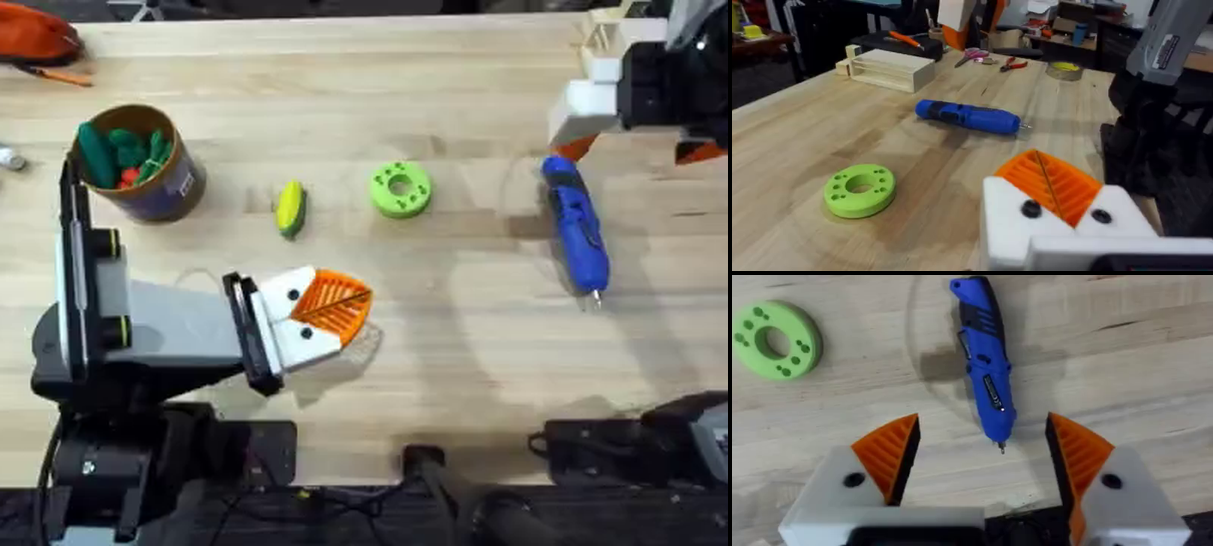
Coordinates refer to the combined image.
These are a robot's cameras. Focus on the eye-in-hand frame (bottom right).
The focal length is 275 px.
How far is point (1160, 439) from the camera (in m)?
0.422
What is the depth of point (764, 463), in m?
0.385
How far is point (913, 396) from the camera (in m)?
0.367
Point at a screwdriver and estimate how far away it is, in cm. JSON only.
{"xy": [984, 365], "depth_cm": 31.9}
